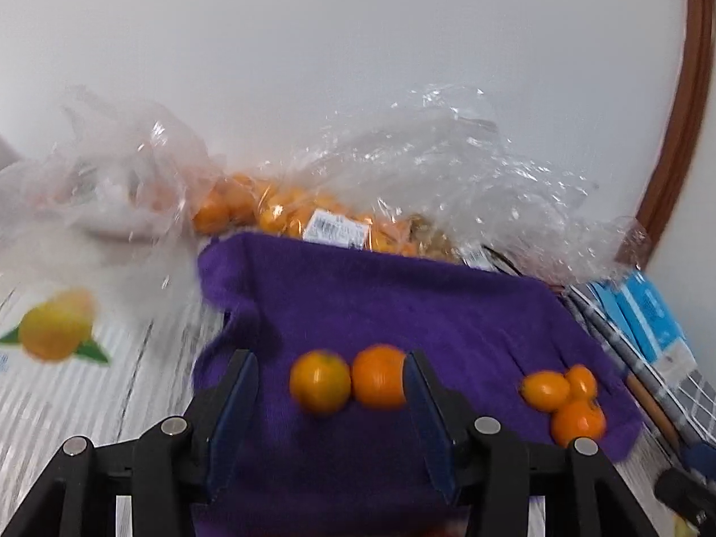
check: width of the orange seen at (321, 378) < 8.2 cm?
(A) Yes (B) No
A
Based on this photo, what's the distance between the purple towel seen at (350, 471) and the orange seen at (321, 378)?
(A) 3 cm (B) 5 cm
B
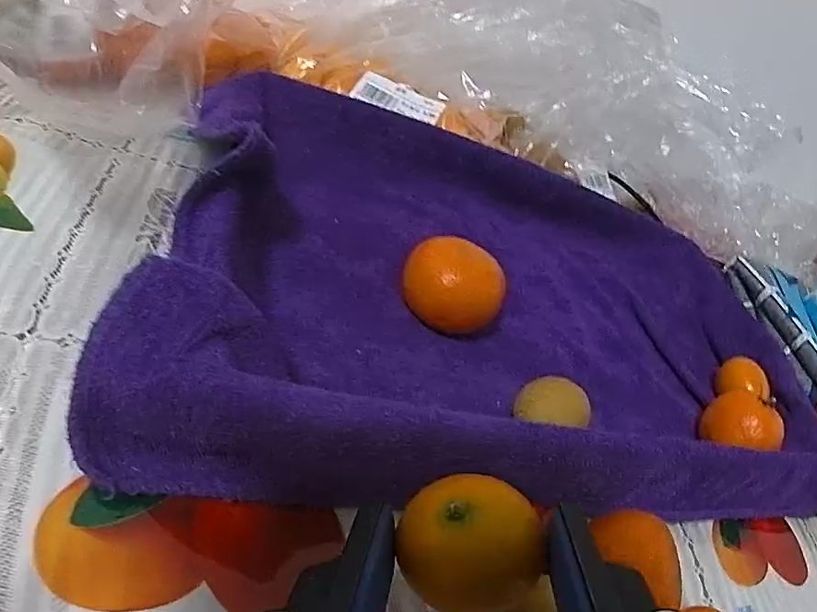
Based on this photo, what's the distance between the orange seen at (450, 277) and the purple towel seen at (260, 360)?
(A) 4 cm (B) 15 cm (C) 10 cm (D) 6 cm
C
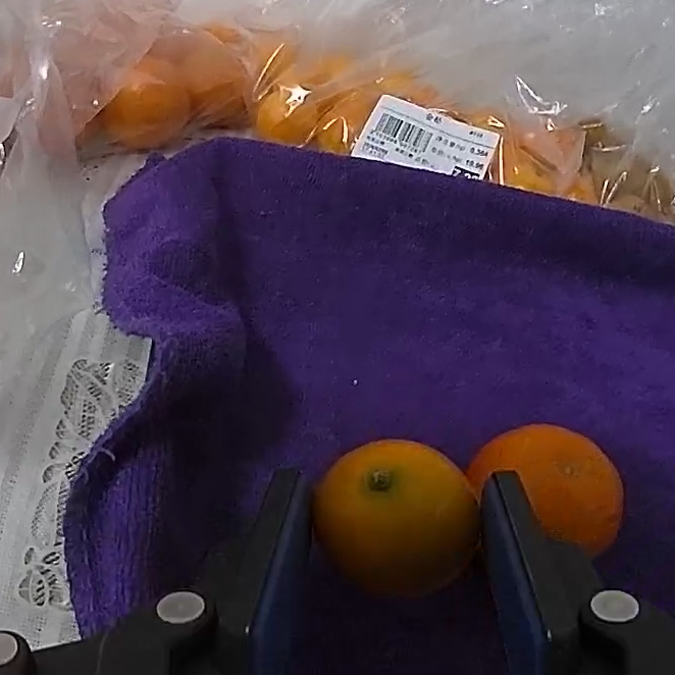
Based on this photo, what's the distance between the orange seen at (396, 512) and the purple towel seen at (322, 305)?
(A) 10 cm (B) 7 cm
A
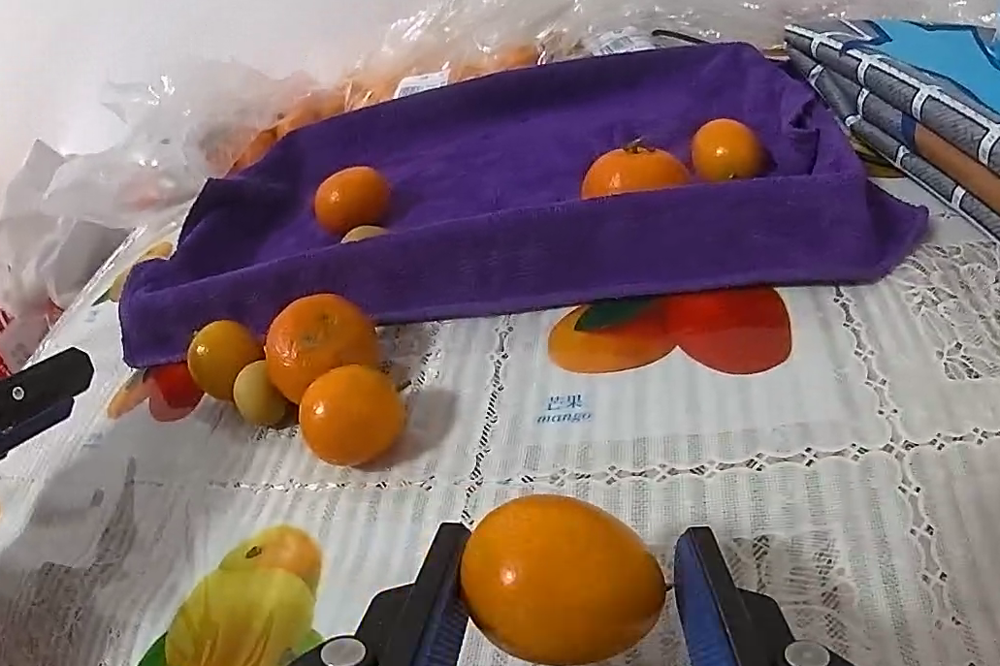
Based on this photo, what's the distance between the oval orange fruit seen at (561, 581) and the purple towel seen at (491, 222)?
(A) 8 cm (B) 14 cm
B
